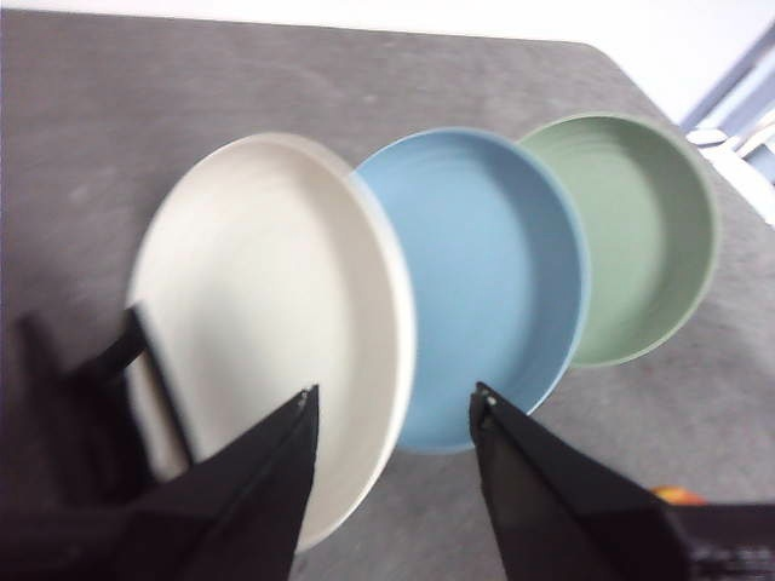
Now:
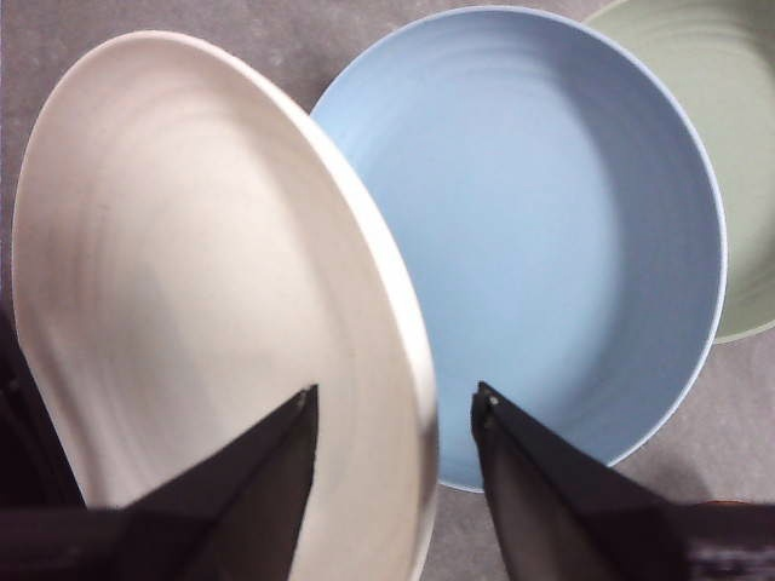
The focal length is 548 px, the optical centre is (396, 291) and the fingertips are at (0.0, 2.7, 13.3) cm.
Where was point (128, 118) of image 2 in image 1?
[234, 192]
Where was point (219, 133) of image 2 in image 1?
[288, 198]
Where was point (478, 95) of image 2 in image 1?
[443, 185]
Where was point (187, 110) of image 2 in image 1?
[270, 183]
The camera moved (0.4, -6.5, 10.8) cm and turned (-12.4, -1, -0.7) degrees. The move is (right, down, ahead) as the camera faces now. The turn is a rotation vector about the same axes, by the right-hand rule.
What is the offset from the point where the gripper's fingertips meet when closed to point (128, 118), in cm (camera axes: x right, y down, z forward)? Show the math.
In image 1: (234, 192)
Lens distortion: small
Without the rotation = (234, 192) rotated by (12.4, 1, 0.7) degrees = (236, 61)
Disparity in x = 236 − 128 = 108 px
Pixels from centre = 236 − 396 = -160 px
Depth = (focal length × move right − pixels from centre × move ahead) ÷ disparity = (548 × 0.4 − (-160) × 10.8) ÷ 108 = (219.2 − (-1728)) ÷ 108 = 1947.2 ÷ 108 = 18.0 cm
Right of the camera = (x − centre x) × depth ÷ focal length = (128 − 396) × 18.0 ÷ 548 = -8.8 cm
Down from the camera = (y − centre y) × depth ÷ focal length = (118 − 291) × 18.0 ÷ 548 = -5.7 cm
From the fingertips = (right, down, depth) − fingertips = (-8.8, -5.7, 18.0) − (0.0, 2.7, 13.3) = (-8.8, -8.4, 4.7) cm
Would closing now pinch that exact spot? no
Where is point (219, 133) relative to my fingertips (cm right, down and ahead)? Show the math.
In image 1: (288, 198)
Lens distortion: small
Without the rotation = (288, 198) rotated by (12.4, 1, 0.7) degrees = (293, 68)
Disparity in x = 293 − 219 = 74 px
Pixels from centre = 293 − 396 = -103 px
Depth = (focal length × move right − pixels from centre × move ahead) ÷ disparity = (548 × 0.4 − (-103) × 10.8) ÷ 74 = (219.2 − (-1112.4)) ÷ 74 = 1331.6 ÷ 74 = 18.0 cm
Right of the camera = (x − centre x) × depth ÷ focal length = (219 − 396) × 18.0 ÷ 548 = -5.8 cm
Down from the camera = (y − centre y) × depth ÷ focal length = (133 − 291) × 18.0 ÷ 548 = -5.2 cm
From the fingertips = (right, down, depth) − fingertips = (-5.8, -5.2, 18.0) − (0.0, 2.7, 13.3) = (-5.8, -7.9, 4.7) cm
Would closing now pinch that exact spot? no
